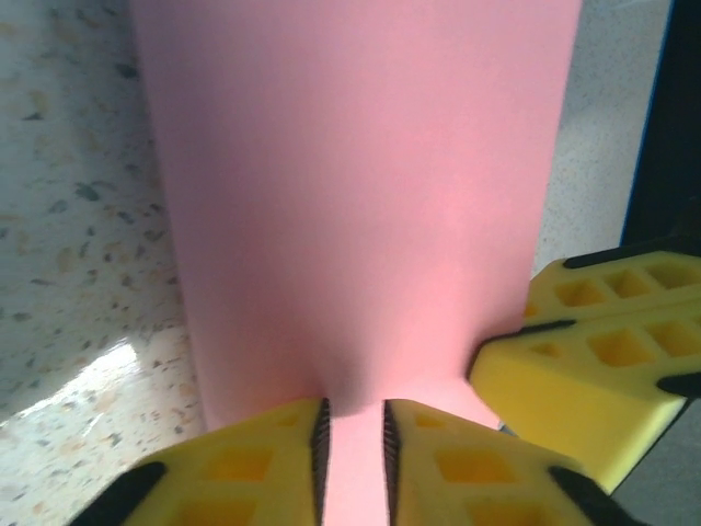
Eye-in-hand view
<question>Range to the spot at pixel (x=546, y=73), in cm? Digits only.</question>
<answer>7.8</answer>
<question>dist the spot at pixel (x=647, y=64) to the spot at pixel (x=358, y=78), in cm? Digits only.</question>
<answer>50.1</answer>
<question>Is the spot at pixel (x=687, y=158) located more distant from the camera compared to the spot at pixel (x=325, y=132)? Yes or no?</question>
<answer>Yes.</answer>
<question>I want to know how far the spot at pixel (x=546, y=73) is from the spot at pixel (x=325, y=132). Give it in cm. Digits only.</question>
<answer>4.3</answer>
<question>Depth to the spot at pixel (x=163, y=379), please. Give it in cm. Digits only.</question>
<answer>11.1</answer>
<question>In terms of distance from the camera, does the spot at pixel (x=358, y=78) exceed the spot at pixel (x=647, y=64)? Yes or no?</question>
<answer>No.</answer>
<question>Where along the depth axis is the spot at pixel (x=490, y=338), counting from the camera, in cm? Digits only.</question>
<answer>10.3</answer>
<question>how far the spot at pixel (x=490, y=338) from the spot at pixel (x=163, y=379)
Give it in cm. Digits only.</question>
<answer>8.4</answer>
